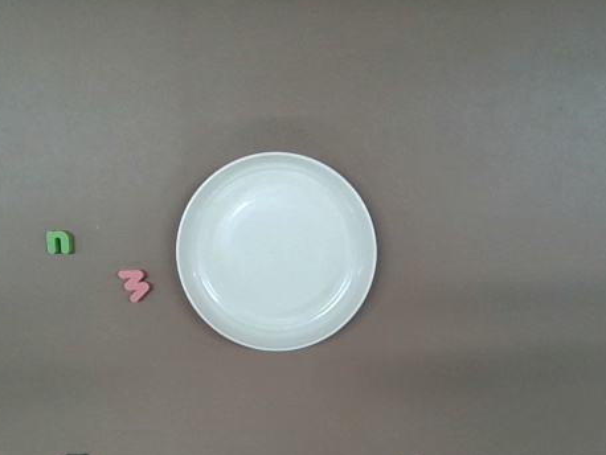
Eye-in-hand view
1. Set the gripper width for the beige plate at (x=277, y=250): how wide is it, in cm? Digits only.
20.0
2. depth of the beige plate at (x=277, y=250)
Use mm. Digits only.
527
